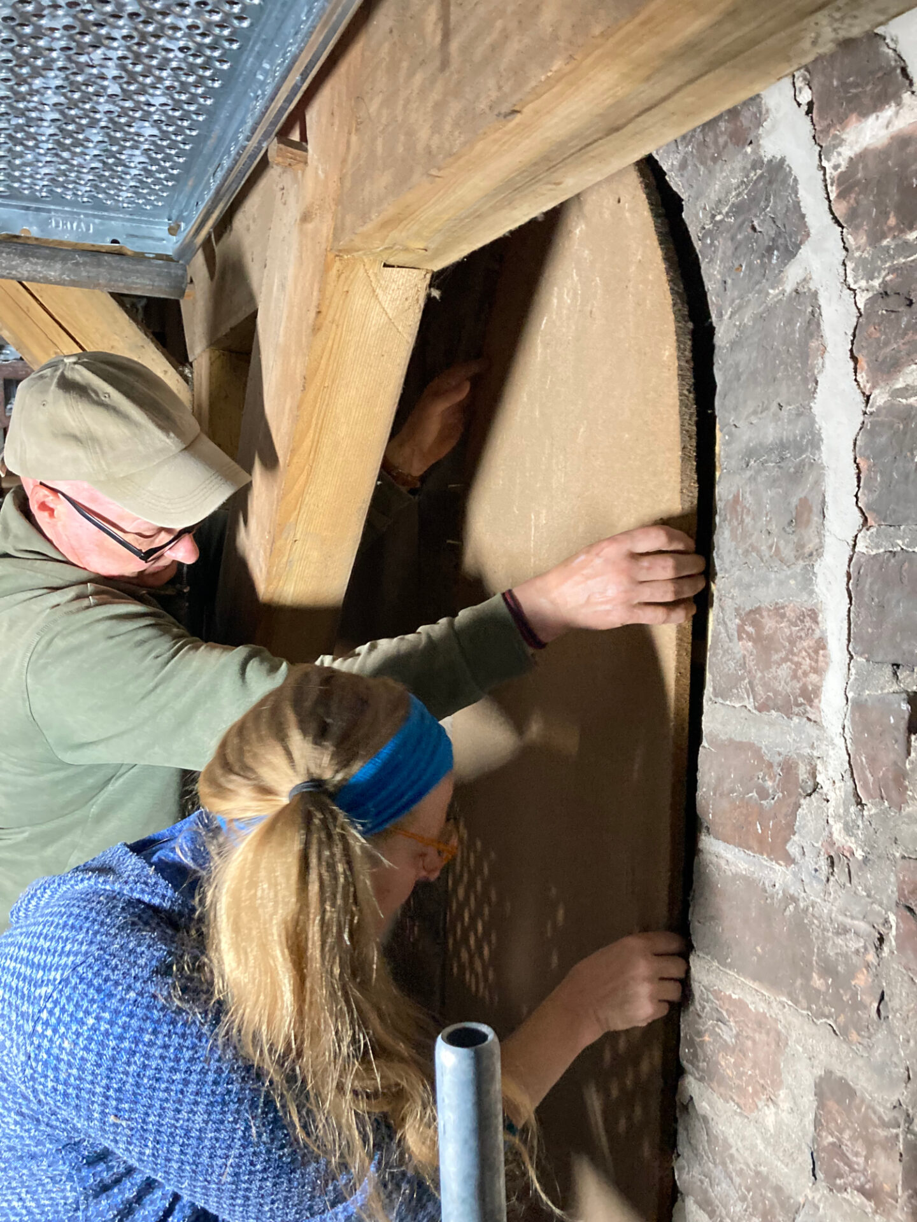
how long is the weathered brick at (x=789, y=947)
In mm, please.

174

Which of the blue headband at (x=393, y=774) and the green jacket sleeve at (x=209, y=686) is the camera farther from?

green jacket sleeve

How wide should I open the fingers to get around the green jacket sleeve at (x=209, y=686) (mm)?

129

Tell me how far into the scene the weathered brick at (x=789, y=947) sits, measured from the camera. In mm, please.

1013

